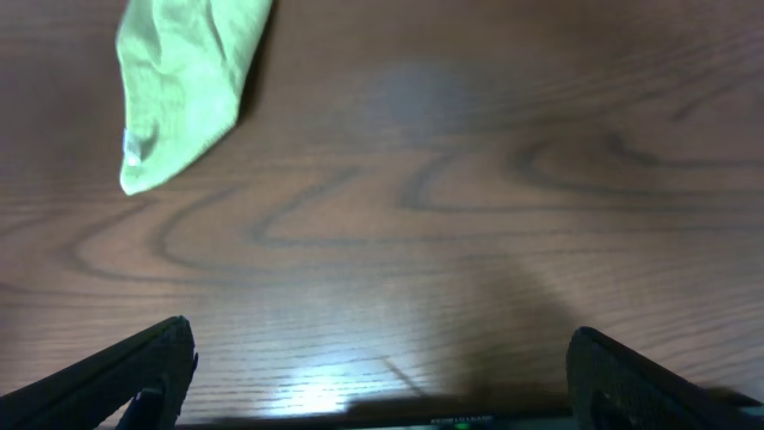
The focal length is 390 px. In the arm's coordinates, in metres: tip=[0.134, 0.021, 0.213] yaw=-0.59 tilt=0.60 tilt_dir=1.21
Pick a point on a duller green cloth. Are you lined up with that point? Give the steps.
Duller green cloth: pixel (186, 40)
Spot straight below the gripper: (421, 297)
Gap right in the picture ≈ -0.188 m
Gap up in the picture ≈ 0.209 m
Picture right, in the arm's axes = (cos(yaw), sin(yaw)) = (cos(-0.59), sin(-0.59)) = (0.831, -0.556)
Picture up, in the arm's axes = (-sin(yaw), cos(yaw)) = (0.556, 0.831)
Move = gap right · picture right + gap up · picture up = -0.188 · (0.831, -0.556) + 0.209 · (0.556, 0.831) = (-0.040, 0.278) m
Target = tip + move = (0.134, 0.021) + (-0.040, 0.278) = (0.094, 0.299) m
Length of the move = √((-0.040)² + 0.278²) = 0.281 m
Lined up (within 0.02 m)? 0.281 ≥ 0.02, so no
